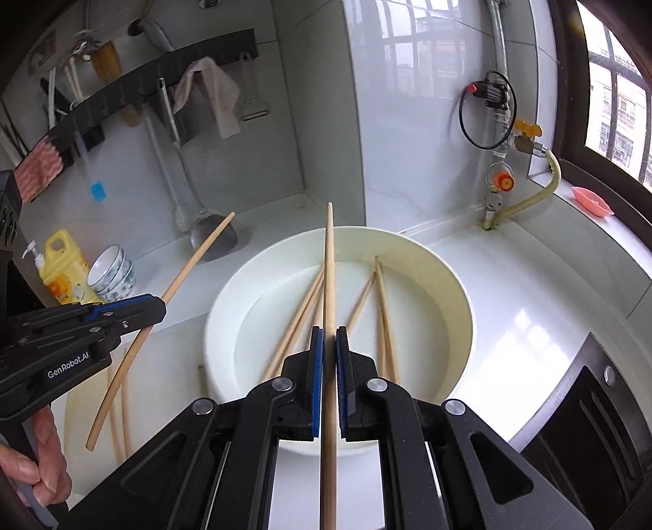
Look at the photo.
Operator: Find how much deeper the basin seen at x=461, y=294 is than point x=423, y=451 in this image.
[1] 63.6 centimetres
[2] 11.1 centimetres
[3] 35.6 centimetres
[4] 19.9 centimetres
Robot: [4] 19.9 centimetres
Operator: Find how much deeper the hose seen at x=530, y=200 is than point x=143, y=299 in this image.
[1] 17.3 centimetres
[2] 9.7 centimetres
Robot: [1] 17.3 centimetres
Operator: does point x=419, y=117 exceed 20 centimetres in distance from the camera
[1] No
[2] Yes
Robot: [2] Yes
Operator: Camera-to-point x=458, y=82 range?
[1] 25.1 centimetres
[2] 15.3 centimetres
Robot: [1] 25.1 centimetres
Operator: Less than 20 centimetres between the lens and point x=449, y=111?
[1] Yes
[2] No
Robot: [2] No
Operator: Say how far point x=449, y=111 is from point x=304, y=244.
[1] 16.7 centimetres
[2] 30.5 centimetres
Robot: [2] 30.5 centimetres
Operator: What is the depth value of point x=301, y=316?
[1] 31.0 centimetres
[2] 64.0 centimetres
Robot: [1] 31.0 centimetres
